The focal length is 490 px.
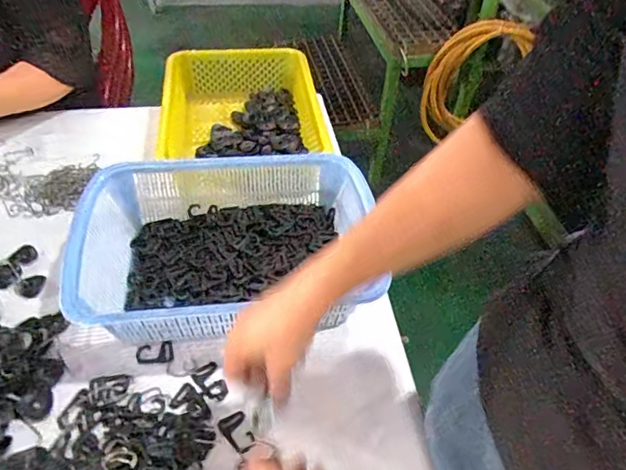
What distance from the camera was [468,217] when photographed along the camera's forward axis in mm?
380

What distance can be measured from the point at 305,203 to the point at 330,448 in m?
0.347

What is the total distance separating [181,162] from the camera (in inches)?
26.34

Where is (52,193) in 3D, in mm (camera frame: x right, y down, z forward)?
(-396, -63, 744)

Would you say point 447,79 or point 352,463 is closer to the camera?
point 352,463

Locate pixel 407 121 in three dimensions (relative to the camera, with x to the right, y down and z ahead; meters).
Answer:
(0.294, -0.354, 1.529)

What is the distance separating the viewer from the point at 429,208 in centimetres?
38.2

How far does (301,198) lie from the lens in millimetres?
728

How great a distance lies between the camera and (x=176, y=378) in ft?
1.823

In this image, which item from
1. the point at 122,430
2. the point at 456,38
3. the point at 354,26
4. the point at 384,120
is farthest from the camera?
the point at 354,26

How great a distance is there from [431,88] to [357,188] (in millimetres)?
884

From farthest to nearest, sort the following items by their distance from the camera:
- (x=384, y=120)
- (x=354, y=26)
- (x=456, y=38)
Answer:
(x=354, y=26)
(x=384, y=120)
(x=456, y=38)

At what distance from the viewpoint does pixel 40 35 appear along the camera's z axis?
1.030 meters

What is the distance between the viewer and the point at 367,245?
0.386 metres

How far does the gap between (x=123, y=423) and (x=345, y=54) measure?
140.3cm

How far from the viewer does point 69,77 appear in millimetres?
1176

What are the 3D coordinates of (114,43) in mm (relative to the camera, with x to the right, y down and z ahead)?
(-461, -444, 1135)

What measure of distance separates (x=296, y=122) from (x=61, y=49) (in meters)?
0.606

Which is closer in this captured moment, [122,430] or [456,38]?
[122,430]

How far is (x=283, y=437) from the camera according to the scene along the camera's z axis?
1.707 ft

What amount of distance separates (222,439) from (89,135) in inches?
24.48

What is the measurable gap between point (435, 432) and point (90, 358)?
393 millimetres
